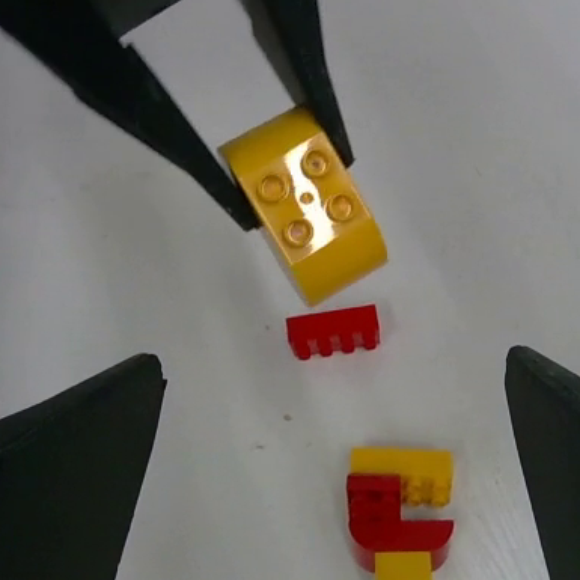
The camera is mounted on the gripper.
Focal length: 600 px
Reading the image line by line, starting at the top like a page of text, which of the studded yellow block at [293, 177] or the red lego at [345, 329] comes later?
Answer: the red lego
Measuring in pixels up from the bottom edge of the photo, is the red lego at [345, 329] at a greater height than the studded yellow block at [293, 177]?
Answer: no
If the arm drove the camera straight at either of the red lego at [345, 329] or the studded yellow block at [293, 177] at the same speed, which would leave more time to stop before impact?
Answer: the red lego
